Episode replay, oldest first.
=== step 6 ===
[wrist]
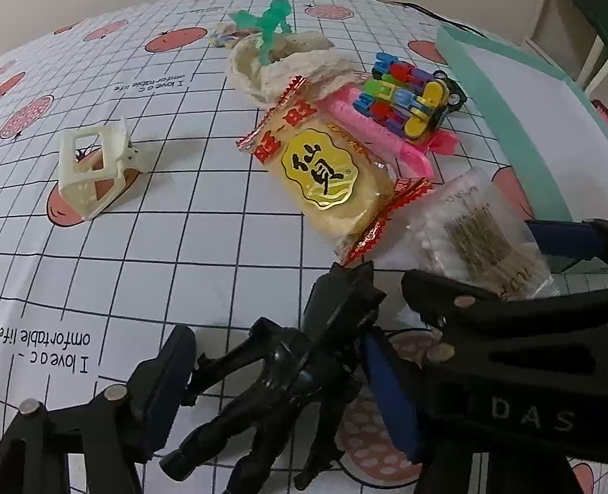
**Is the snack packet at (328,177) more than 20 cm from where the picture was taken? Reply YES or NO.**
NO

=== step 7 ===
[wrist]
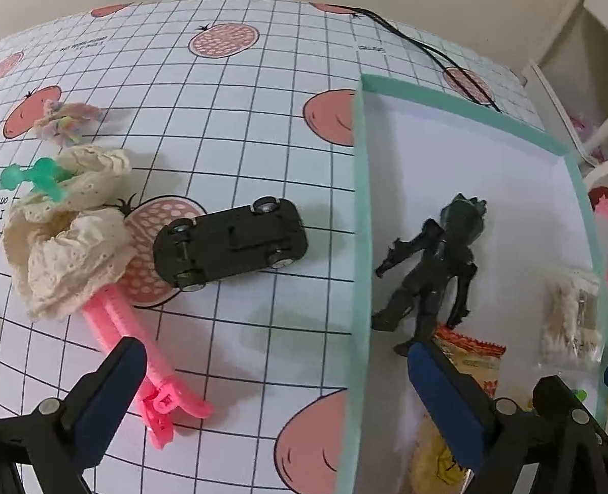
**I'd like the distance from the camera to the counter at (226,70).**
Around 19.2 cm.

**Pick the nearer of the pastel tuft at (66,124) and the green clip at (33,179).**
The green clip, I think.

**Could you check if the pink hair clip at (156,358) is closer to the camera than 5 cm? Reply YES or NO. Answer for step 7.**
NO

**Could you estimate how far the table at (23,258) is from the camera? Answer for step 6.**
Looks like 11.4 cm.

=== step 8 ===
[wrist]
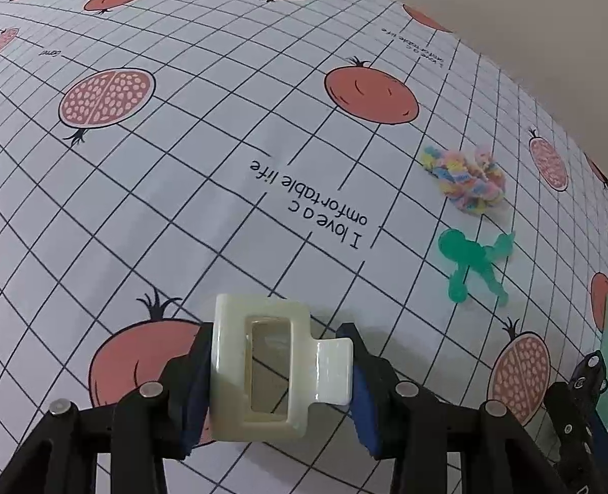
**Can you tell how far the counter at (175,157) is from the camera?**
The depth is 13.0 cm.

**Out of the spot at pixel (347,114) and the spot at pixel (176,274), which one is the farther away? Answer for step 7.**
I think the spot at pixel (347,114).

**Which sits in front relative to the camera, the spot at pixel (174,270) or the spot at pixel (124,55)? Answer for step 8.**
Should be the spot at pixel (174,270).

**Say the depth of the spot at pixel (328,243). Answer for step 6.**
Somewhere near 13.0 cm.

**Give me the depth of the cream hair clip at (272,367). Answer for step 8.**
That's 10.9 cm.

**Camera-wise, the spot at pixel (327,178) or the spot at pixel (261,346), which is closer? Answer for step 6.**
The spot at pixel (261,346), I think.

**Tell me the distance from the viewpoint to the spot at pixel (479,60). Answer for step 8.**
Depth: 22.8 cm.

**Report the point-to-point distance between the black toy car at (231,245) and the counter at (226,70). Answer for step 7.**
Close to 14.4 cm.

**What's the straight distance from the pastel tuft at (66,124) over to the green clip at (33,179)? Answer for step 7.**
I'd say 5.4 cm.

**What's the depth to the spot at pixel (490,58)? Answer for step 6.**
Somewhere near 27.1 cm.

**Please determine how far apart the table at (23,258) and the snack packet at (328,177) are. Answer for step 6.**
I get 16.0 cm.

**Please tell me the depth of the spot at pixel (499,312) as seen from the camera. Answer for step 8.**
Roughly 13.6 cm from the viewpoint.

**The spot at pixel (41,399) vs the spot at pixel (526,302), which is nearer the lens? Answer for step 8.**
It's the spot at pixel (41,399).

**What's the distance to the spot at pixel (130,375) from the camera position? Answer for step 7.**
Its depth is about 7.9 cm.

